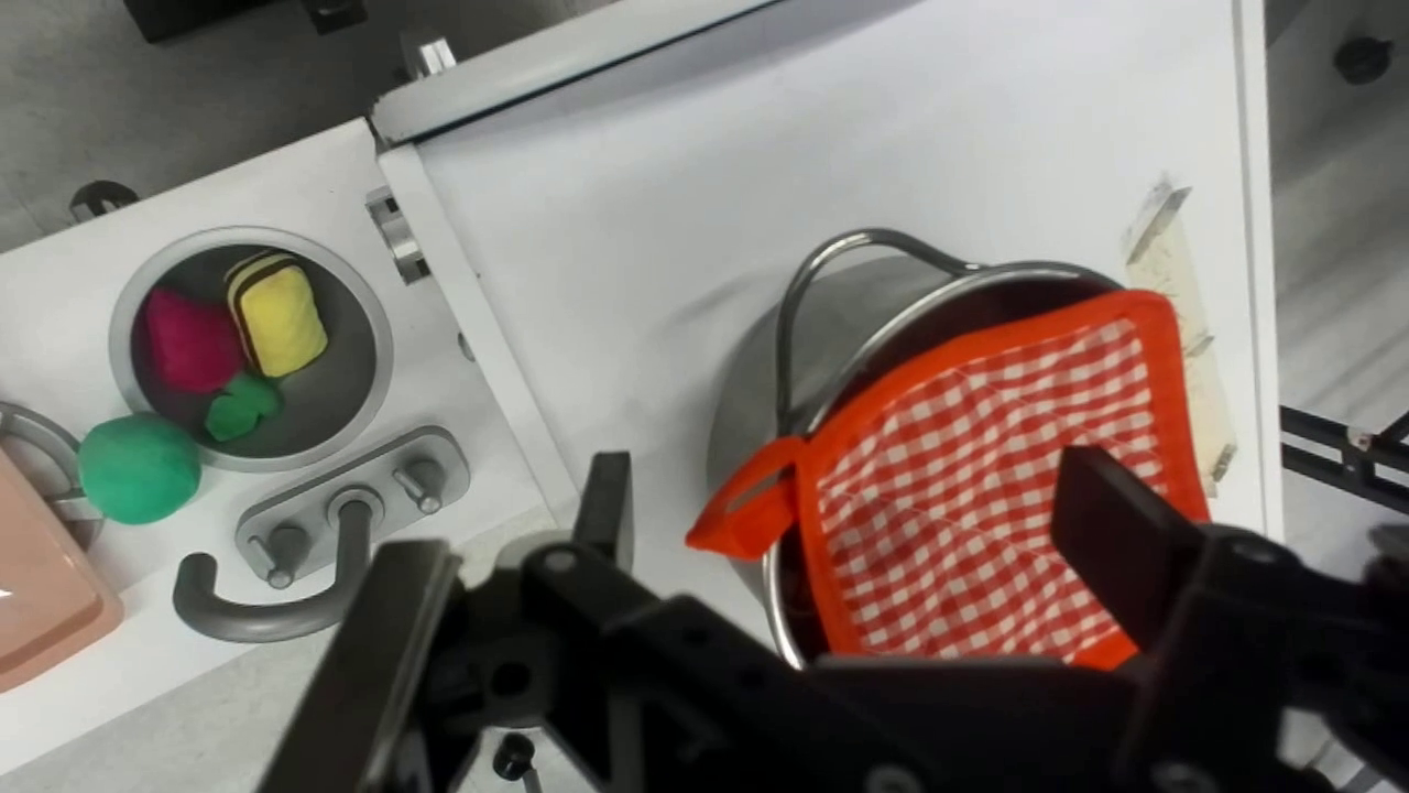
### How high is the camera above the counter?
0.198 m.

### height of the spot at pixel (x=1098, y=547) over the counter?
0.101 m.

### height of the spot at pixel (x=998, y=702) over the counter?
0.139 m.

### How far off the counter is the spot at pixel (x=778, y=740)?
0.141 m.

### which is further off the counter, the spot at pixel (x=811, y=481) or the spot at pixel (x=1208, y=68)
The spot at pixel (x=811, y=481).

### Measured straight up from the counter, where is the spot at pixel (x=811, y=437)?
0.053 m.

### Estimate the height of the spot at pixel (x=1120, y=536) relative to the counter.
0.107 m.

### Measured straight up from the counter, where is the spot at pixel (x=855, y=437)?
0.054 m.

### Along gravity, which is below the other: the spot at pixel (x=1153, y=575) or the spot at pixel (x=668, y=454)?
The spot at pixel (x=668, y=454).

